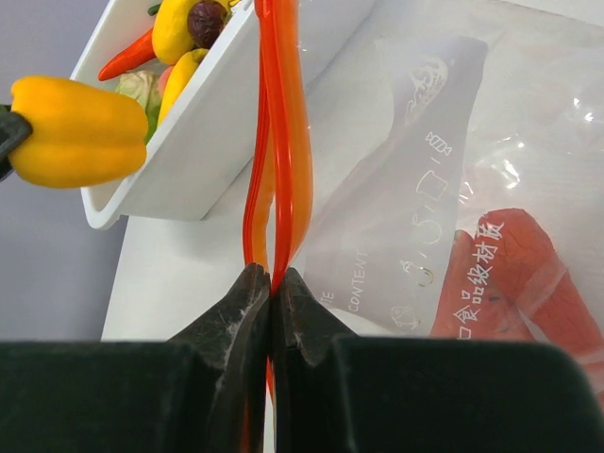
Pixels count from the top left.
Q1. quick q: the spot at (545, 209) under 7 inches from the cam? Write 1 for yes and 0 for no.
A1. 0

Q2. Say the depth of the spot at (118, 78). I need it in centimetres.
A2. 60.3 centimetres

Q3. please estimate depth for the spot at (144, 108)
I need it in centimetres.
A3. 59.0 centimetres

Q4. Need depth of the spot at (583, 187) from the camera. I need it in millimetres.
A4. 303 millimetres

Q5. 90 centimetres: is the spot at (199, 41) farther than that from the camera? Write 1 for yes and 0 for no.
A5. 0

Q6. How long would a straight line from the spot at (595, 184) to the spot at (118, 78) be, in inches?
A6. 24.0 inches

